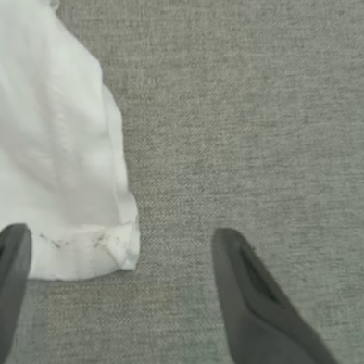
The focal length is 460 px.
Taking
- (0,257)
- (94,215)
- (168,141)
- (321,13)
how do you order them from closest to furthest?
(0,257), (94,215), (168,141), (321,13)

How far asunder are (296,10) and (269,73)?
0.090ft

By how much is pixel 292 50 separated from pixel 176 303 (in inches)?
3.67

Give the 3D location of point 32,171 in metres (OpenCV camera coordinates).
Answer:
(-0.042, -0.003, 0.125)

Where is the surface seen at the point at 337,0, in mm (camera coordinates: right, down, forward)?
(54, -64, 172)

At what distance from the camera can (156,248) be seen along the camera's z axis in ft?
0.450

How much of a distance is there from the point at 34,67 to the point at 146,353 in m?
0.086

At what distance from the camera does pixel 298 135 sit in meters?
0.154

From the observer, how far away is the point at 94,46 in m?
0.150

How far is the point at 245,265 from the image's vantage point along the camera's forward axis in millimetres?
95

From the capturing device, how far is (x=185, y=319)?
0.134m

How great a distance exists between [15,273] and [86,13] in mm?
99

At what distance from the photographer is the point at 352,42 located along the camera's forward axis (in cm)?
16.8

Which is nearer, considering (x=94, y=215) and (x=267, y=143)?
(x=94, y=215)

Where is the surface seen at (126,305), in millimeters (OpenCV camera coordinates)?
(-16, 36, 132)

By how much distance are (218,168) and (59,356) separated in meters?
0.074

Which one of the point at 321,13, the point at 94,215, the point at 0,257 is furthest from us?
the point at 321,13

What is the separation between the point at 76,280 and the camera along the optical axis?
0.426 feet

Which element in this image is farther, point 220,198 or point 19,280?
point 220,198

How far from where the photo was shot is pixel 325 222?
0.149 m

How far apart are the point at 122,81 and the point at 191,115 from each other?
0.025m

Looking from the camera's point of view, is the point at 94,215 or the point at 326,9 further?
the point at 326,9

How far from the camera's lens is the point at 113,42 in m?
0.151
